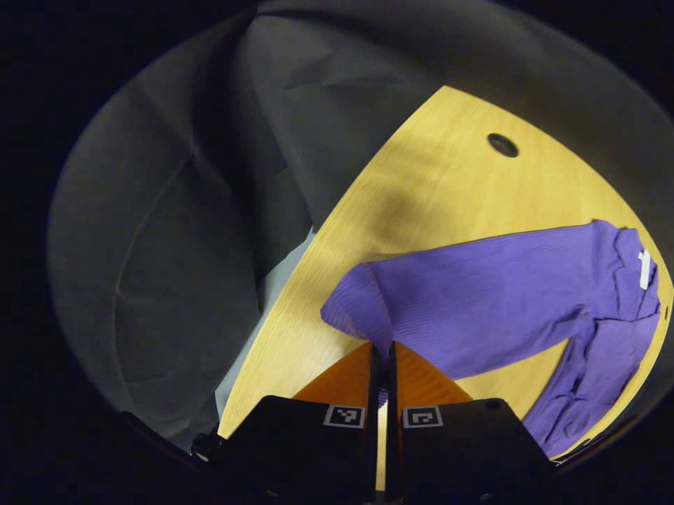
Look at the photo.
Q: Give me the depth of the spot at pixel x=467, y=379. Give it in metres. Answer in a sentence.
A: Along the camera's viewing axis, the spot at pixel x=467, y=379 is 0.152 m out.
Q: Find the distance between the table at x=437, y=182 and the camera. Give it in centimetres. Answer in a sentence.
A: Relative to the camera, the table at x=437, y=182 sits at a depth of 22.2 cm.
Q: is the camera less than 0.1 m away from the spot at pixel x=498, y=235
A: nope
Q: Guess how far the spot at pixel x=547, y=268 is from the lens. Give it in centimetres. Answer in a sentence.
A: The distance from the camera to the spot at pixel x=547, y=268 is 16.5 cm.
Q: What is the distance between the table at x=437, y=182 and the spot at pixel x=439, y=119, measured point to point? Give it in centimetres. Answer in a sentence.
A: Measured point to point, the table at x=437, y=182 and the spot at pixel x=439, y=119 are 14.8 cm apart.
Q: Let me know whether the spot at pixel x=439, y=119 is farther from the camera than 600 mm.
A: nope
